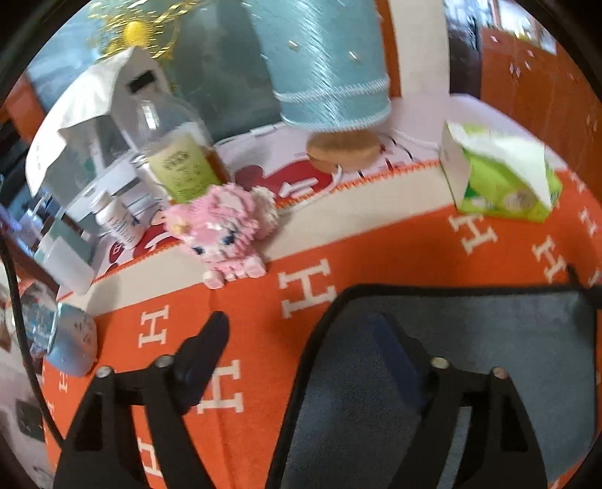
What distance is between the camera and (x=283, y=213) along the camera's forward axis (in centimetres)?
25.1

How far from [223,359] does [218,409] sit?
44 millimetres

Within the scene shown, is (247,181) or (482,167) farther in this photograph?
(247,181)

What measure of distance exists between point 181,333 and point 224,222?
0.387 feet

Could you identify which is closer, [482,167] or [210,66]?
[482,167]

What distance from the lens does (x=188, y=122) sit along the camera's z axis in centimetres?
18.5

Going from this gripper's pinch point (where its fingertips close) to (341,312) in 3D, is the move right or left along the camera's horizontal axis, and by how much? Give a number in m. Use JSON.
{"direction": "right", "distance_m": 0.031}

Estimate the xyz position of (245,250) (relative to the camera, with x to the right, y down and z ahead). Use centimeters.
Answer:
(-5.0, -0.4, 20.9)

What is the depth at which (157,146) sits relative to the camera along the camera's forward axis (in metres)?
0.179

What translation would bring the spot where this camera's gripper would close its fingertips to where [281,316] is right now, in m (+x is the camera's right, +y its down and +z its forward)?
(-0.014, 0.015, 0.053)

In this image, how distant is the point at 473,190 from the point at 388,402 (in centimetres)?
19.2

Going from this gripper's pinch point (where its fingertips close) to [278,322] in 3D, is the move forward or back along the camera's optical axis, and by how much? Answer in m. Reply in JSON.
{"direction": "forward", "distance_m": 0.050}

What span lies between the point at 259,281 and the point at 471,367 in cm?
19.0

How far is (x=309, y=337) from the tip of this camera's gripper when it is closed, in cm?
3.6

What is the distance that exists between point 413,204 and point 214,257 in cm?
19.8

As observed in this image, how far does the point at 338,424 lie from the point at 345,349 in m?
0.054

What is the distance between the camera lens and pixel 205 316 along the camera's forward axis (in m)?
0.199

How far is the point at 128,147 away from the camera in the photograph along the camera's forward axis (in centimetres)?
25.5

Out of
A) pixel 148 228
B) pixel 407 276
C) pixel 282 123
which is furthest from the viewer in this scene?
pixel 282 123

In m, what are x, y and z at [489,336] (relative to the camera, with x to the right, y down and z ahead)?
(0.140, 0.060, 0.120)

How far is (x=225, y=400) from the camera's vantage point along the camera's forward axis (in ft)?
0.494

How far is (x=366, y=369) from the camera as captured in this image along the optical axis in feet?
0.452

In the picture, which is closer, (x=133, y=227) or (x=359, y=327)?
(x=359, y=327)

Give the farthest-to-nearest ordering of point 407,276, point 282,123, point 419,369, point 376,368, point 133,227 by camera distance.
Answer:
1. point 282,123
2. point 133,227
3. point 407,276
4. point 376,368
5. point 419,369

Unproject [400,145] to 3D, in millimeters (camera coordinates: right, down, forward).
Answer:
(145, -157, 281)

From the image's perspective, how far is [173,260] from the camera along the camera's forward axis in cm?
25.5

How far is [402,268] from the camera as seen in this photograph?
0.593 feet
